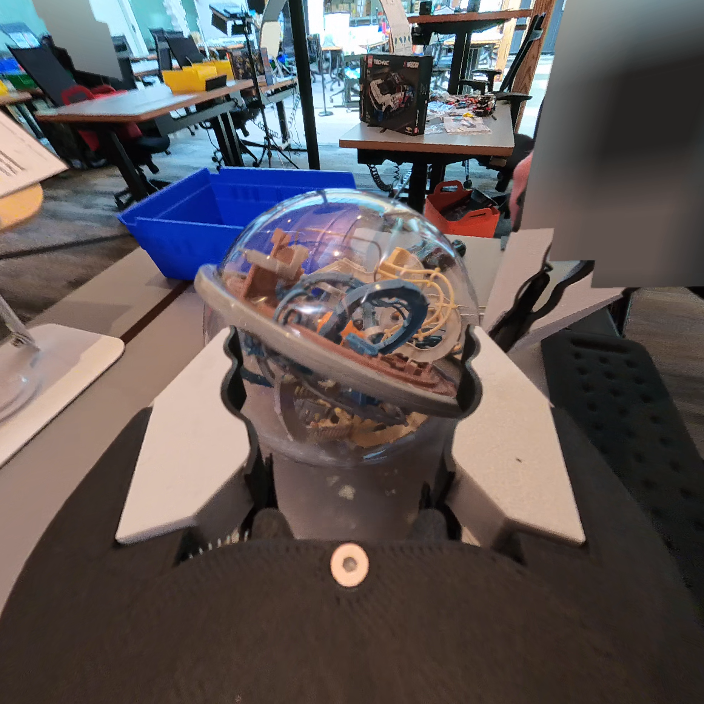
Compared with the spot at pixel 612,495, the spot at pixel 325,536 is farther from the lens by 170 mm.
When the spot at pixel 314,318 and the spot at pixel 488,447 are compared by camera distance, the farther is the spot at pixel 314,318.
Weighing the spot at pixel 703,365 against the spot at pixel 403,420 for camera distance, the nearer is the spot at pixel 403,420.
